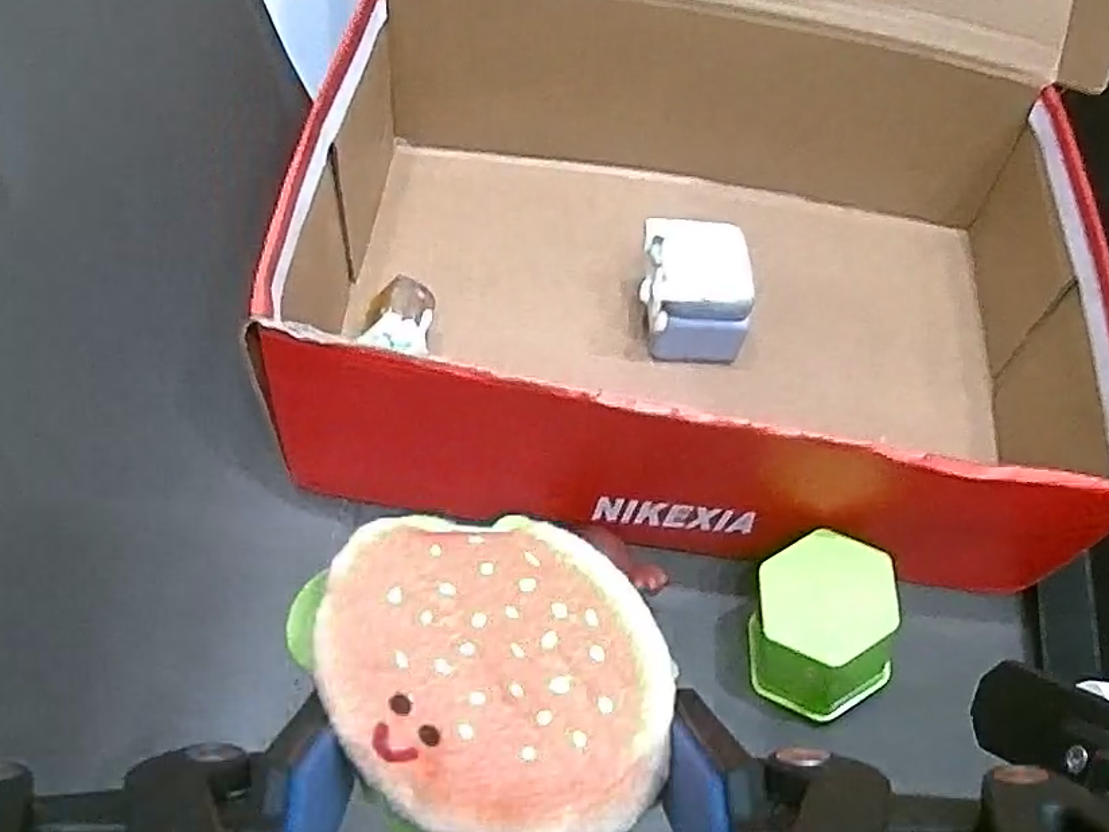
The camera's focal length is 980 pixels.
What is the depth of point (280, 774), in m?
0.104
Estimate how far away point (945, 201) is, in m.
0.437
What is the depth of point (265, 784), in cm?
10.3
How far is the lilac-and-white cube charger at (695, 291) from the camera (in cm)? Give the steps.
Actual size ≈ 6.0 cm
Edge pixels: (694, 362), (698, 221)
Apparent size = √((698 - 694)² + (362 - 221)²) = 141 px
Depth = focal length · actual size / apparent size = 980 · 6.0 / 141 = 41.7 cm
